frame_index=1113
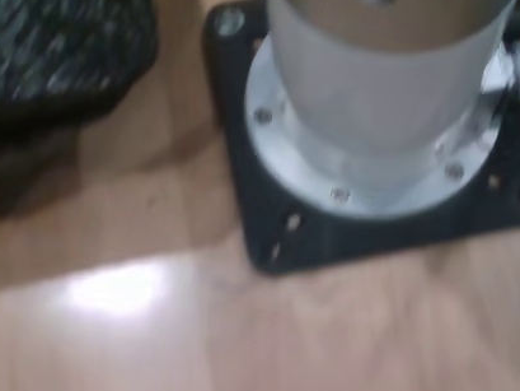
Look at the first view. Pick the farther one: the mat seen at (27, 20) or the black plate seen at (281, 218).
Probably the black plate.
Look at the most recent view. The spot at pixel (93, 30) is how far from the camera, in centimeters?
29.8 cm, roughly.
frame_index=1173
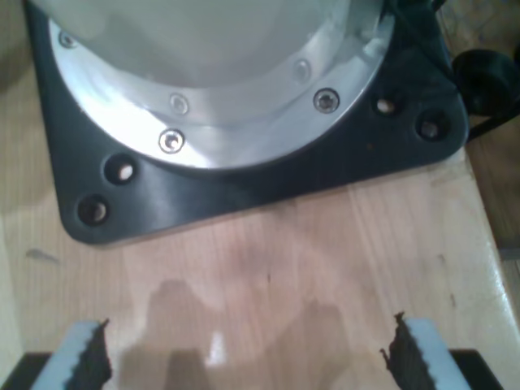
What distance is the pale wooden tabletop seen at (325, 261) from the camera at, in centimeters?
Around 17.2 cm.
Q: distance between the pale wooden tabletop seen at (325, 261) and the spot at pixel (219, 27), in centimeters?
They're about 9.0 cm apart.
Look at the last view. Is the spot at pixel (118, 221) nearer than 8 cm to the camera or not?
no
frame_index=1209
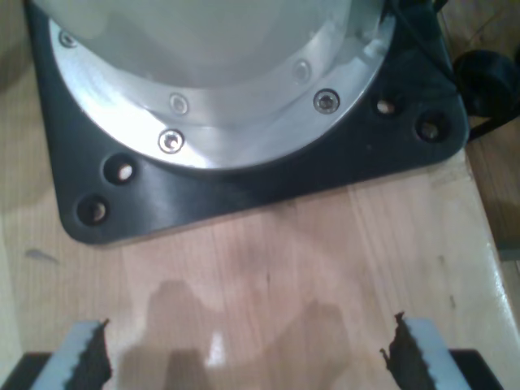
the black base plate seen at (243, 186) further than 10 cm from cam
yes
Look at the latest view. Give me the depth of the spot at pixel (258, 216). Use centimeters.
The spot at pixel (258, 216) sits about 17.6 cm away.
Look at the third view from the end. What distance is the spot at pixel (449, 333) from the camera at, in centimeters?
I'd estimate 33.7 cm.
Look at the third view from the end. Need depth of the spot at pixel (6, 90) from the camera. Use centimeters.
Depth: 29.1 cm.
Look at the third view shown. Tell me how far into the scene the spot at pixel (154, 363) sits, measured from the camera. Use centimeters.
17.3 cm.
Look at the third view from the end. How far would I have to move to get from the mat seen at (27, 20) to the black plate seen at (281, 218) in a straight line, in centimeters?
About 13.5 cm apart.
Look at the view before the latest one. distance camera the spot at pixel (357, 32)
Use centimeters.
Looks like 16.3 cm.
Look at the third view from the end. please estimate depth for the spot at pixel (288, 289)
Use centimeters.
Estimated at 35.1 cm.
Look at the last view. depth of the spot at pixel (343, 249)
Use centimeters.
I'd say 17.2 cm.
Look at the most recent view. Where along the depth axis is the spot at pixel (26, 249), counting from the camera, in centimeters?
Maybe 18.2 cm.
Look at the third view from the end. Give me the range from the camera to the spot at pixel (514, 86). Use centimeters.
That's 33.8 cm.
